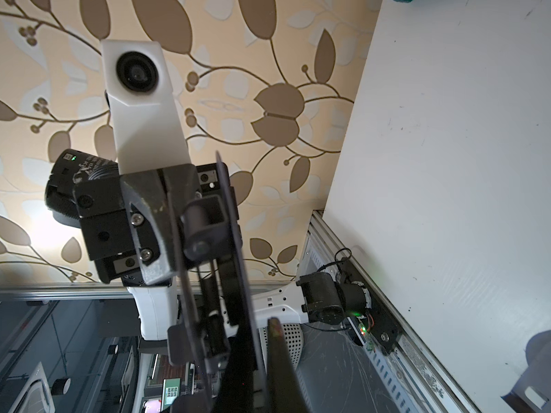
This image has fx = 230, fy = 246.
Depth to the spot at pixel (x=320, y=342), please.
27.1 inches
Give the depth of the stand at (x=211, y=250) relative to the camera.
3.1 inches
Say the depth of the spot at pixel (x=477, y=29).
13.2 inches
Verify: the spot at pixel (x=119, y=52) has smaller depth from the camera than the spot at pixel (x=457, y=80). (Y/N)
Y
